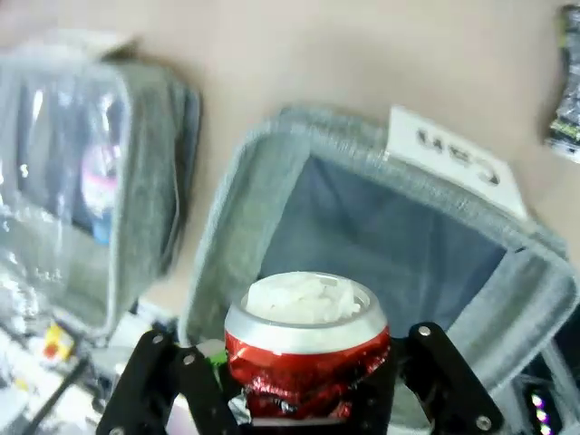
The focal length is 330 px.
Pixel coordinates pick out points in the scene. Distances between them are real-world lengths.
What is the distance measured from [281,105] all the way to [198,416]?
0.224m

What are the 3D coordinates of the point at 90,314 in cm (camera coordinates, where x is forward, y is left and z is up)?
(24.9, 17.9, -8.1)

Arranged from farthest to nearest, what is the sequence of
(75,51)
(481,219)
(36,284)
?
(36,284) → (75,51) → (481,219)

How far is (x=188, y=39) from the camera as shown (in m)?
0.234

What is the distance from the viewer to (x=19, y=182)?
323 millimetres

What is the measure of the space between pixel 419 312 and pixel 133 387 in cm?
27.7

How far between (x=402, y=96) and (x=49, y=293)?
35.5 cm

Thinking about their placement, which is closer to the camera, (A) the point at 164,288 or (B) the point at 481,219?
(B) the point at 481,219

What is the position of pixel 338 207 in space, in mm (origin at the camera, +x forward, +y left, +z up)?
(265, -39, 14)

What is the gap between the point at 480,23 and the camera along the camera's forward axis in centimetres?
18.7

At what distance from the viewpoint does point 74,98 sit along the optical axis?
0.868 ft

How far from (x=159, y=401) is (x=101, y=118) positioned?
0.910ft

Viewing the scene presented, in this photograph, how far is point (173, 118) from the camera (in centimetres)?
21.8

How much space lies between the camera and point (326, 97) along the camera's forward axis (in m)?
0.237

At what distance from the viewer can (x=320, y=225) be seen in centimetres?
27.5

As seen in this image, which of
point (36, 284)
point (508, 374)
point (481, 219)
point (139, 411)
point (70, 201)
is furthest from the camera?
point (70, 201)

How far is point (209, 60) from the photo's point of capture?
239 millimetres

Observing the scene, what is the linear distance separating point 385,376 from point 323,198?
18.7cm

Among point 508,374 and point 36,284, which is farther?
point 36,284

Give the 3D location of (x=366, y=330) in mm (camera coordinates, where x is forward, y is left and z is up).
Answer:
(95, -23, -32)

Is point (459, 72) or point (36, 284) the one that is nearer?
point (459, 72)

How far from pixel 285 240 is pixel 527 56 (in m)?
0.262

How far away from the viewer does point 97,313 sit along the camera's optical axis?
0.253 m
